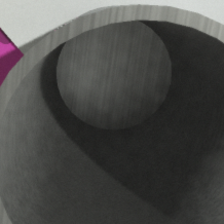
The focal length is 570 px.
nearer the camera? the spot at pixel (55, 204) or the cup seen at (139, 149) The spot at pixel (55, 204)
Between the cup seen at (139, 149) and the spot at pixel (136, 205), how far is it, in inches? Around 1.4 inches
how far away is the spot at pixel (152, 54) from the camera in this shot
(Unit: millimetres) Around 210 millimetres
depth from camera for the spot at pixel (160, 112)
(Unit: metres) Around 0.212 metres
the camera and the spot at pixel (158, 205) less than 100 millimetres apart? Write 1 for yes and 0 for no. 0
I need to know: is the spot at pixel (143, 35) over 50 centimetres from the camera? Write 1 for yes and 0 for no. 0
